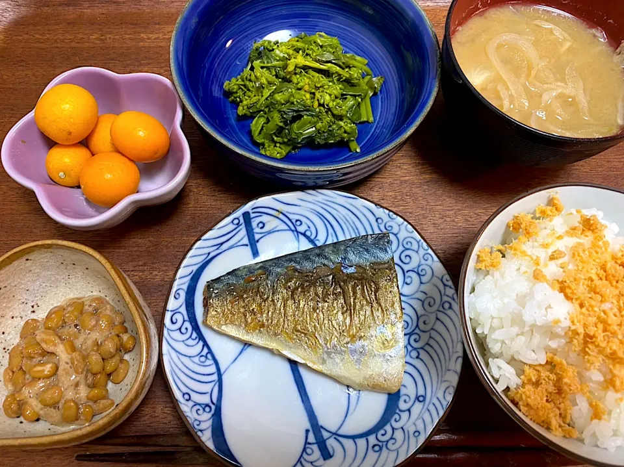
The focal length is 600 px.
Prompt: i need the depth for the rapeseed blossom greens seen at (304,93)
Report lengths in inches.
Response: It's roughly 13.5 inches from the lens.

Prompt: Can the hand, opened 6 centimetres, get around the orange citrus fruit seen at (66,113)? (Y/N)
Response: Y

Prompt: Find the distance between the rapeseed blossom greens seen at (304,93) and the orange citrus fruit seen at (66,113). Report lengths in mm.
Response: Looks like 130 millimetres.

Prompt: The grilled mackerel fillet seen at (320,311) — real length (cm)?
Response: About 10.3 centimetres, I think.

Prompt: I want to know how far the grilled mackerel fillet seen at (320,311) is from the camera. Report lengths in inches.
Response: Its depth is about 12.0 inches.

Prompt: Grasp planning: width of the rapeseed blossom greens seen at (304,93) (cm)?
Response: 8.8 centimetres

